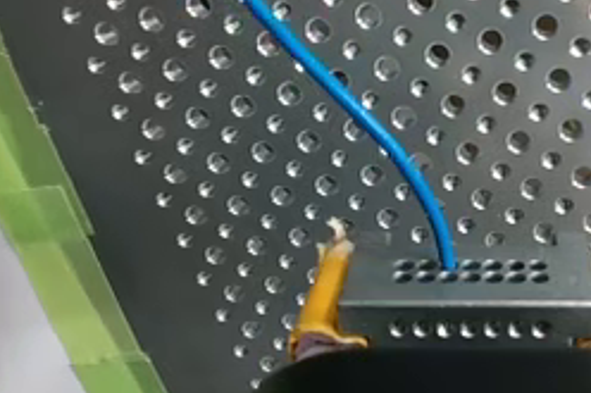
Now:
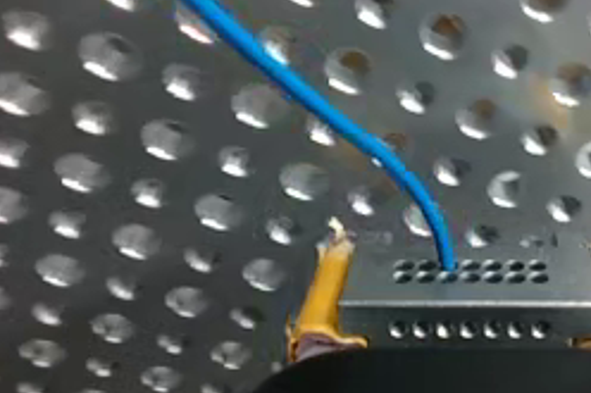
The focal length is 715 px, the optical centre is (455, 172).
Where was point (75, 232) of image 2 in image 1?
[356, 207]
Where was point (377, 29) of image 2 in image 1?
[537, 123]
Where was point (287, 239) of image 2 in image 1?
[465, 230]
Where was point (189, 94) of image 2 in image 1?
[436, 142]
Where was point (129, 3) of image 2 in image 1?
[421, 95]
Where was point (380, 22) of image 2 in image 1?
[539, 120]
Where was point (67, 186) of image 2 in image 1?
[362, 181]
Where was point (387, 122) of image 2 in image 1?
[533, 172]
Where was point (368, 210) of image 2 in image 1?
[513, 221]
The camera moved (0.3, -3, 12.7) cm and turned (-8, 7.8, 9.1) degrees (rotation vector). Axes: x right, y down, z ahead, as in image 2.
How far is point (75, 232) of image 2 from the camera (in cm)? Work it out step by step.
Same point in image 1: (356, 207)
Lens distortion: small
Without the rotation = (356, 207) rotated by (8, -7.8, -9.1) degrees = (253, 130)
Shift in x = 253 - 75 = 178 px
Pixels from centre = 253 - 455 = -202 px
Depth = (focal length * move right - pixels from centre * move ahead) / shift = (715 * 0.3 - (-202) * 12.7) / 178 = (214.5 - (-2565.4)) / 178 = 2779.9 / 178 = 15.6 cm
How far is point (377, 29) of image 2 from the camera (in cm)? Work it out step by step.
Same point in image 1: (537, 123)
Lens distortion: small
Without the rotation = (537, 123) rotated by (8, -7.8, -9.1) degrees = (423, 17)
Shift in x = 423 - 377 = 46 px
Pixels from centre = 423 - 455 = -32 px
Depth = (focal length * move right - pixels from centre * move ahead) / shift = (715 * 0.3 - (-32) * 12.7) / 46 = (214.5 - (-406.4)) / 46 = 620.9 / 46 = 13.5 cm
